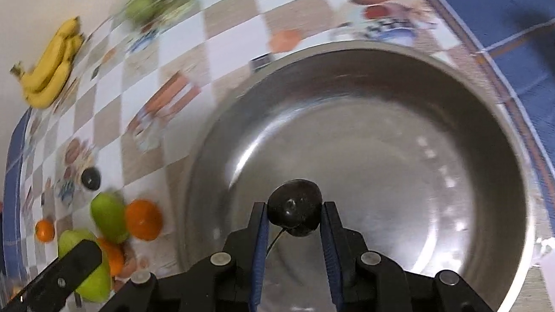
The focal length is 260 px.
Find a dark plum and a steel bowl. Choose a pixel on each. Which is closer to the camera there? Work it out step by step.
Dark plum: pixel (295, 207), depth ≈ 11.3 cm
Steel bowl: pixel (378, 123), depth ≈ 17.8 cm
Depths: 11.3 < 17.8
Closer to the camera: dark plum
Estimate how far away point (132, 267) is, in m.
0.201
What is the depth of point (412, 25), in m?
0.195
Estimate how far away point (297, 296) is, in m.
0.158
